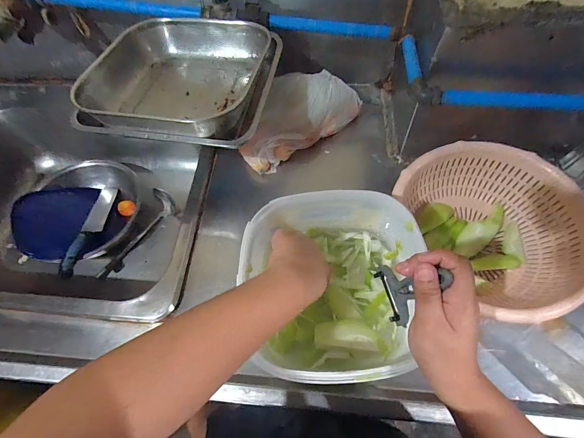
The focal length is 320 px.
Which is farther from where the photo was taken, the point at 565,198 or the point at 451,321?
the point at 565,198

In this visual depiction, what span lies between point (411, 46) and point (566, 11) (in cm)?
19.9

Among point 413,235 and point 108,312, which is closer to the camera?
point 413,235

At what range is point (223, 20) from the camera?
0.56m

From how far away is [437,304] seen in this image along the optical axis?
0.27 meters

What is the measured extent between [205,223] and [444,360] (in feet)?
1.48

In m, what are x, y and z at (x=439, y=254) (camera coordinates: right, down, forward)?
(0.129, 0.031, 0.275)

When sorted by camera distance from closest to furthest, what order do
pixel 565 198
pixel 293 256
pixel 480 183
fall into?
pixel 293 256, pixel 565 198, pixel 480 183

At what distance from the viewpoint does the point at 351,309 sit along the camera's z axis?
0.44 meters

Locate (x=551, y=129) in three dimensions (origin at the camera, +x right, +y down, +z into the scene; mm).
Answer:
(453, -156, 550)

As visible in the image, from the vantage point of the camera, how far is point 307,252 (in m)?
0.36

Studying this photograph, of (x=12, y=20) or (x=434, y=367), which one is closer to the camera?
(x=434, y=367)

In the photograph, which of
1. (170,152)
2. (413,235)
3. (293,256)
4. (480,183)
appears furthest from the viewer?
(170,152)

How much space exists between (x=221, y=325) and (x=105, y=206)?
2.242 feet

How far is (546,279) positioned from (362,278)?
277mm

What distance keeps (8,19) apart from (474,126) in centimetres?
86.6

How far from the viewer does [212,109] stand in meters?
0.51

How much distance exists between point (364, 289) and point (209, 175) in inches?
14.82

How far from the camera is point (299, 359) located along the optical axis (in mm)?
420

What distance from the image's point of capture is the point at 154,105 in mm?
520

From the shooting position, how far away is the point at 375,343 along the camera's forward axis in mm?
411

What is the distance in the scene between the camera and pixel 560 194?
476mm

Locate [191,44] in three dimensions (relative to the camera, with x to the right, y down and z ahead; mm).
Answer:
(-188, -326, 589)
